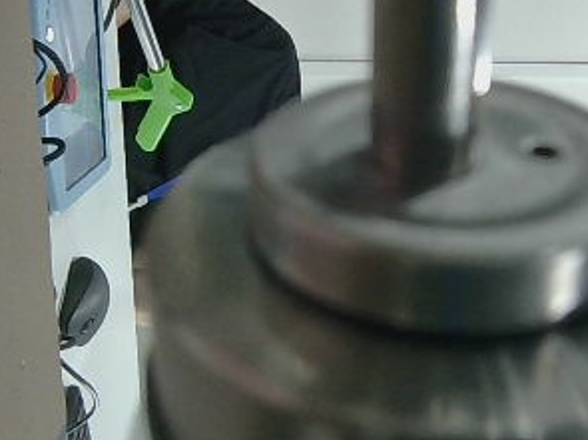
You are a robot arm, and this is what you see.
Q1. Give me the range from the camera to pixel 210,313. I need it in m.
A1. 0.15 m

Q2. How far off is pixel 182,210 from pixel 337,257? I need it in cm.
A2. 4 cm

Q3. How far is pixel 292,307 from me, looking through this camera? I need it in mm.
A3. 144 mm

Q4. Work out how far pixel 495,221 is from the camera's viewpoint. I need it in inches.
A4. 6 in

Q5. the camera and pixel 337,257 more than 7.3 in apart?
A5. No

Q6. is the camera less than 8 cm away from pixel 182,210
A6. No

